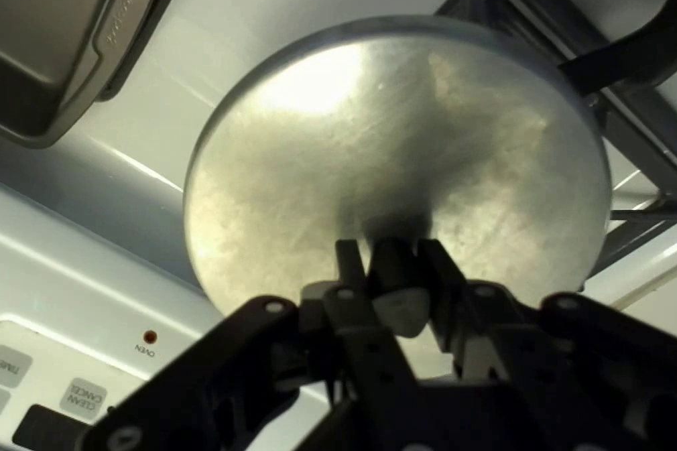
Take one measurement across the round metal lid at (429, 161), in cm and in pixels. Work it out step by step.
Real size ≈ 13.0 cm
Edge pixels: (190, 167), (606, 157)
Size in the image = √((606 - 190)² + (167 - 157)²) = 416 px
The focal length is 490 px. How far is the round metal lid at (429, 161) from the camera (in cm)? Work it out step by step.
Depth = focal length · real size / size in the image = 490 · 13.0 / 416 = 15.3 cm
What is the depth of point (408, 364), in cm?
9.3
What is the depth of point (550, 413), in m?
0.077
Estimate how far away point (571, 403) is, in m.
0.080
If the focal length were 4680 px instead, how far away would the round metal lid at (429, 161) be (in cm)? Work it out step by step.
Depth = focal length · real size / size in the image = 4680 · 13.0 / 416 = 146.2 cm
